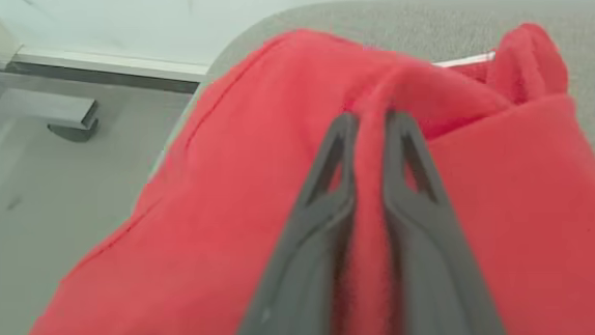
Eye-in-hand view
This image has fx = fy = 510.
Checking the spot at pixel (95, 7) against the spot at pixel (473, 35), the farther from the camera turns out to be the spot at pixel (95, 7).
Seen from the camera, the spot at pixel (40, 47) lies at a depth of 77cm.
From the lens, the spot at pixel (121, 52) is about 73cm away.
